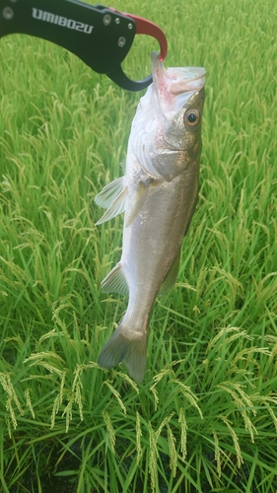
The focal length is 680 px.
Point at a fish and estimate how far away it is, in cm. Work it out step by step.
Location: (154, 203)
Opposite edges: (130, 375), (180, 67)
Apparent size = √((180 - 130)² + (375 - 67)²) = 312 px
True size ≈ 28.0 cm
Distance from the camera = focal length · true size / apparent size = 680 · 28.0 / 312 = 61.0 cm
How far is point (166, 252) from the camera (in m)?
0.615
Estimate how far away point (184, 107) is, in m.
0.603
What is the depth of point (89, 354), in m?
0.789
